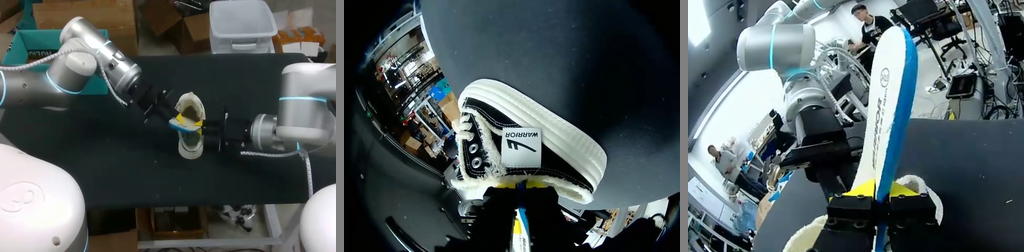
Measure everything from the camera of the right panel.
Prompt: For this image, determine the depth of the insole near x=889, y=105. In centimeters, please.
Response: 8.1

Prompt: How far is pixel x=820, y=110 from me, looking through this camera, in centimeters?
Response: 25.1

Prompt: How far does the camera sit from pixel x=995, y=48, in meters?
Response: 0.528

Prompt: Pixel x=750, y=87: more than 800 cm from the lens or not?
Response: no

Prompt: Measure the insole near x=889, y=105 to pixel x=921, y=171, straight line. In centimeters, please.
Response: 18.1

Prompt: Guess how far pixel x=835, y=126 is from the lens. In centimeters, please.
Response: 22.3

